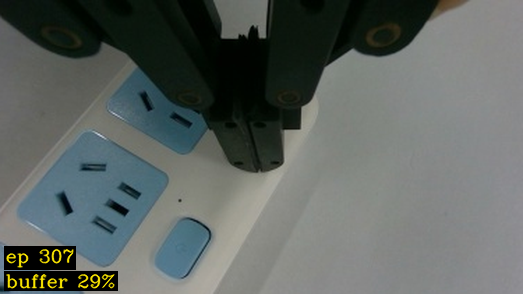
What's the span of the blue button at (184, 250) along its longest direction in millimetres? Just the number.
18
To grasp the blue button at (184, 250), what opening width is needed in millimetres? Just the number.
12
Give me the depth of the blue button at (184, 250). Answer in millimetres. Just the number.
96
